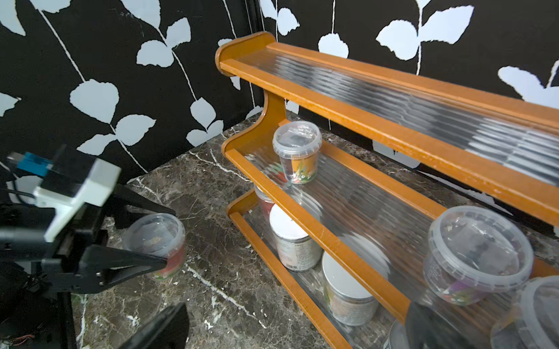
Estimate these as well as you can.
depth to pixel (193,313) (centimetres):
38.8
Euclidean pixel (239,40)–pixel (520,245) (centimetres):
40.5
measured depth of pixel (239,40) (centimetres):
36.5
depth reading for pixel (472,171) (centimetres):
13.2
pixel (261,161) z-depth (centimetres):
39.9
